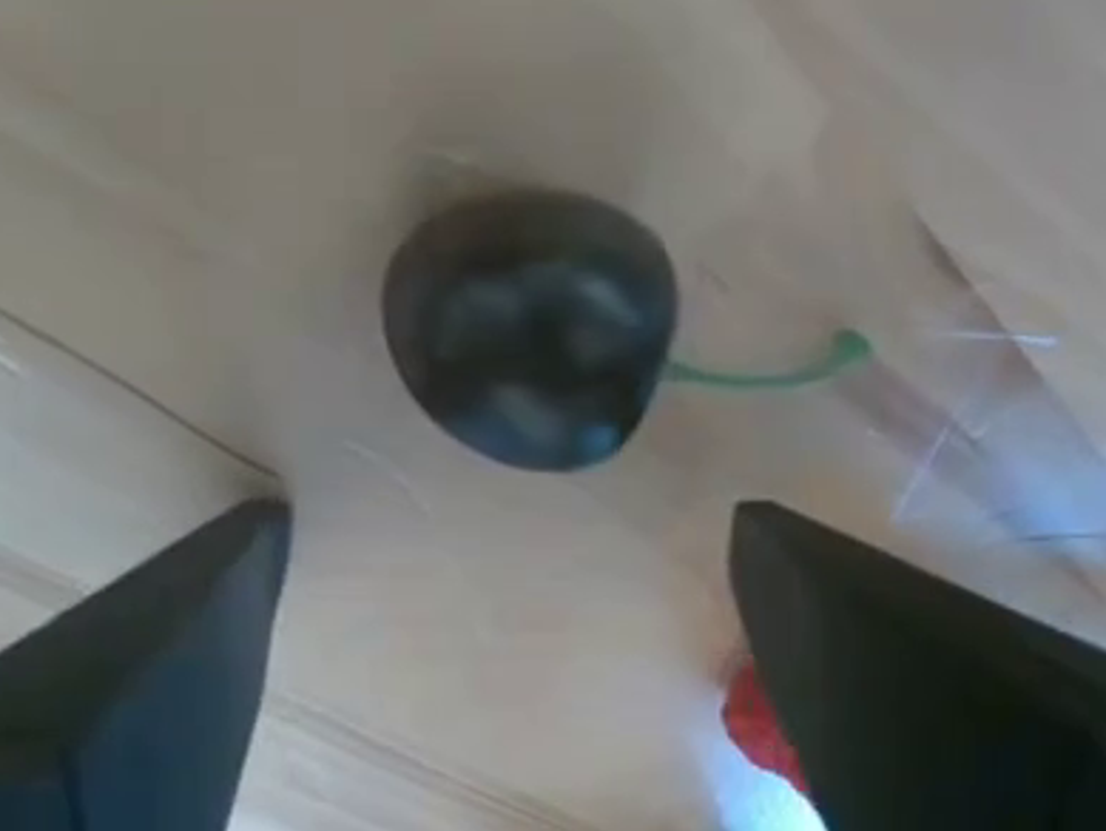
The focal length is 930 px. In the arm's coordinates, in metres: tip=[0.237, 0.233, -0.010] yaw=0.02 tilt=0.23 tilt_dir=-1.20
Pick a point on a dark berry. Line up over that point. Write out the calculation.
Dark berry: at (527, 331)
Spot straight below the gripper: (516, 532)
Offset right in the picture ≈ -0.002 m
Offset up in the picture ≈ 0.034 m
Picture right, in the arm's axes = (cos(yaw), sin(yaw)) = (cos(0.02), sin(0.02)) = (1.000, 0.020)
Picture up, in the arm's axes = (-sin(yaw), cos(yaw)) = (-0.020, 1.000)
Move = offset right × picture right + offset up × picture up = -0.002 × (1.000, 0.020) + 0.034 × (-0.020, 1.000) = (-0.003, 0.034) m
Goal = tip + move = (0.237, 0.233) + (-0.003, 0.034) = (0.234, 0.267) m
Length of the move = √((-0.003)² + 0.034²) = 0.034 m
Lined up before moving (within 0.02 m)? 0.034 ≥ 0.02, so no
